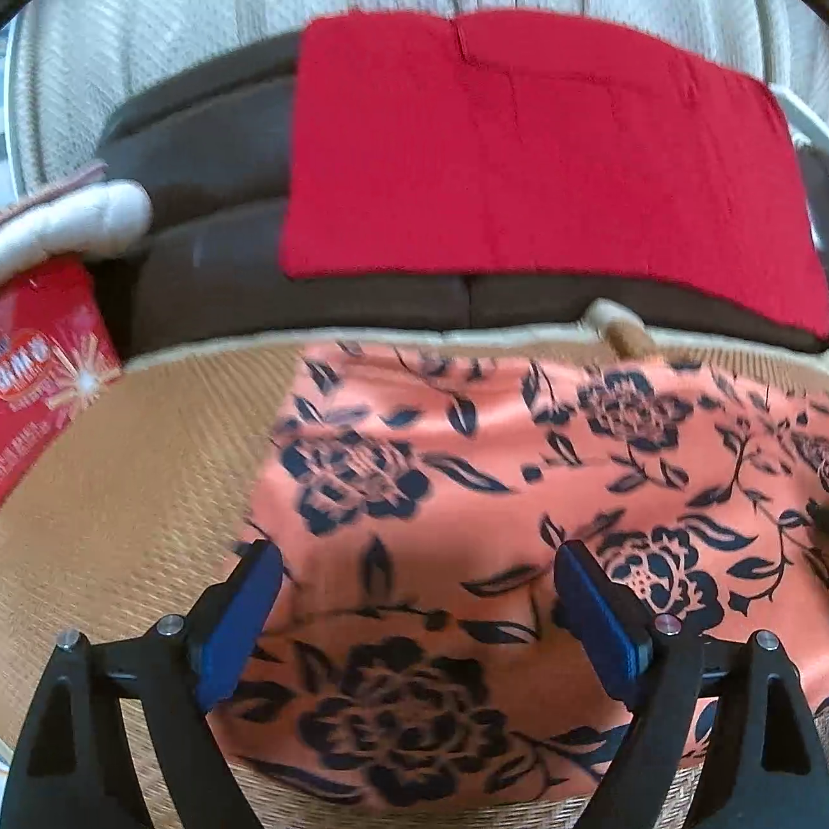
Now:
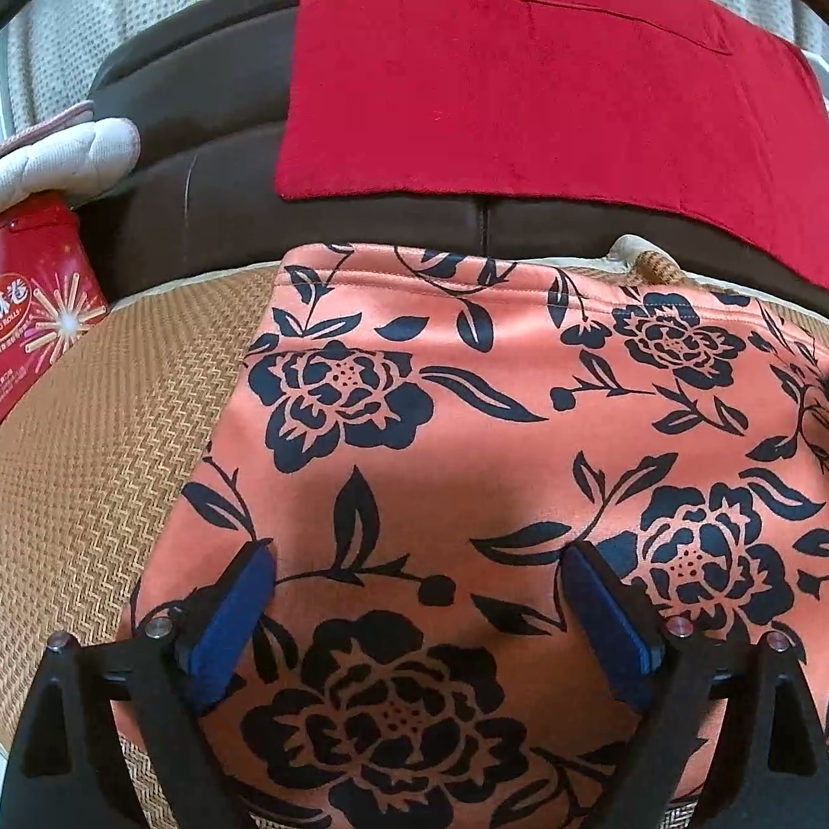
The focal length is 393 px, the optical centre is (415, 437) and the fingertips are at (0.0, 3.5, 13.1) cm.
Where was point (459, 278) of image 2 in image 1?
[449, 377]
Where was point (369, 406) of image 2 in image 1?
[384, 488]
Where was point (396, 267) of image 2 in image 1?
[398, 368]
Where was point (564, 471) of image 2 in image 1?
[533, 529]
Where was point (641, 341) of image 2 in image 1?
[601, 417]
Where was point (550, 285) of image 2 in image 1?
[525, 376]
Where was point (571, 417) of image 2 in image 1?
[539, 488]
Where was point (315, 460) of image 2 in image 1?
[342, 527]
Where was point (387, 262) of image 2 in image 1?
[391, 363]
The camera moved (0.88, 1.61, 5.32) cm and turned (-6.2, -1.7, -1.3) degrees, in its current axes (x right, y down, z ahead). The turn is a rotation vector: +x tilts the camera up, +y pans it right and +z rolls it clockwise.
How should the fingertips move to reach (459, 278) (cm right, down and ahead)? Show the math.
Match in image 1: (449, 377)
Lens distortion: too large to triangulate
Estimated depth ≈ 19.7 cm
Right of the camera ≈ 2.3 cm
Down from the camera ≈ -8.5 cm
Offset = (right, down, depth) − fingertips = (2.3, -8.5, 19.7) − (0.0, 3.5, 13.1) = (2.3, -12.0, 6.6) cm
If I closed now, would that point be between the fingertips? no
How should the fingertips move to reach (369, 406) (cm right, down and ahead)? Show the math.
Match in image 1: (384, 488)
Lens distortion: small
With the camera's turn undone = (384, 488) rotated by (6.2, 1.7, 1.3) degrees = (395, 445)
Parallax in y = 445 − 406 = 39 px
Pixels from centre = 445 − 437 = 8 px
Depth = (focal length × move down − pixels from centre × move ahead) / parallax = (393 × 1.61 − 8 × 5.32) / 39 = (632.73 − 42.56) / 39 = 590.17 / 39 = 15.1 cm
Right of the camera = (x − centre x) × depth / focal length = (369 − 415) × 15.1 / 393 = -1.8 cm
Down from the camera = (y − centre y) × depth / focal length = (406 − 437) × 15.1 / 393 = -1.2 cm
Offset = (right, down, depth) − fingertips = (-1.8, -1.2, 15.1) − (0.0, 3.5, 13.1) = (-1.8, -4.7, 2.0) cm
If I closed now, would that point be between the fingertips? no
